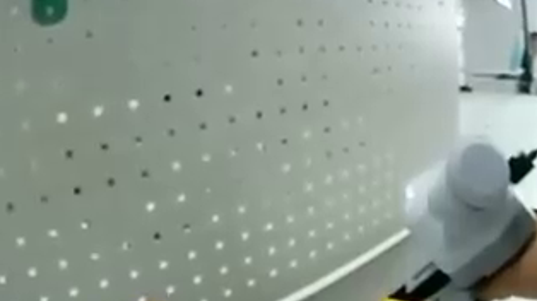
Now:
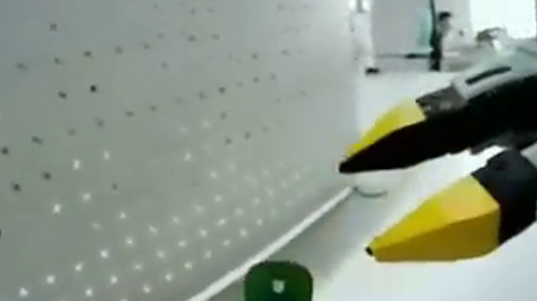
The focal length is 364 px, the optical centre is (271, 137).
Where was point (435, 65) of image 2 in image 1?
[525, 88]
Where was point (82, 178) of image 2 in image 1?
[194, 172]
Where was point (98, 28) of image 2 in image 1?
[220, 31]
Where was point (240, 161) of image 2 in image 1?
[342, 170]
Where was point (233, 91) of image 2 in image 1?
[342, 101]
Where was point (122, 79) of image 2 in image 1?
[240, 81]
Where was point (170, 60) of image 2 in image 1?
[286, 67]
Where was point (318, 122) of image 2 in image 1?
[417, 138]
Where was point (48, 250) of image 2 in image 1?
[151, 236]
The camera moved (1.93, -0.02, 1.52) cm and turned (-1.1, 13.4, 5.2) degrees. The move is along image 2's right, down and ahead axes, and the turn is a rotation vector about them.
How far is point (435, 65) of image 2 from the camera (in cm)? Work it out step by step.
Same point in image 1: (525, 88)
Lens distortion: too large to triangulate
Estimated depth ~ 199.6 cm
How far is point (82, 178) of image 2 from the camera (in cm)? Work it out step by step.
Same point in image 1: (194, 172)
Lens distortion: too large to triangulate
Estimated depth ~ 24.5 cm
